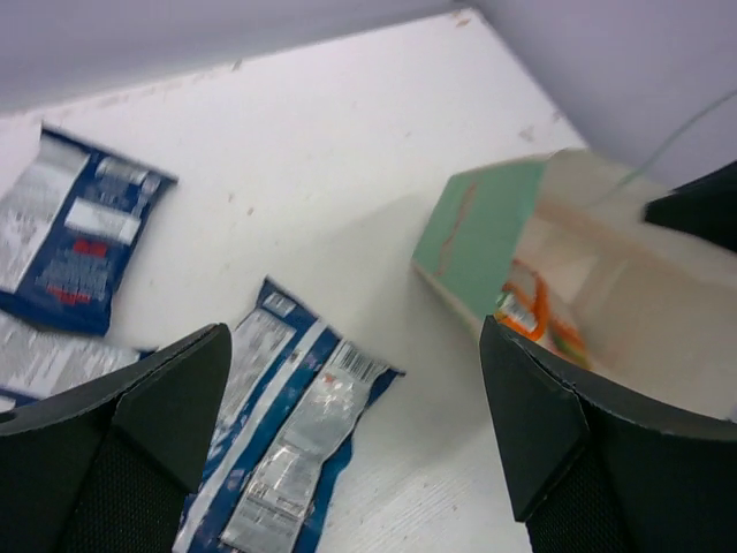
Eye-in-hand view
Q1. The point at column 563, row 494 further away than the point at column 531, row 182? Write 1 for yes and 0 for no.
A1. 0

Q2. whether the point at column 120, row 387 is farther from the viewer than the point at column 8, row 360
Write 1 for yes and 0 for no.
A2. 0

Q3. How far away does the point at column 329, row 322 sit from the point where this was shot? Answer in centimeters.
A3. 47.5 cm

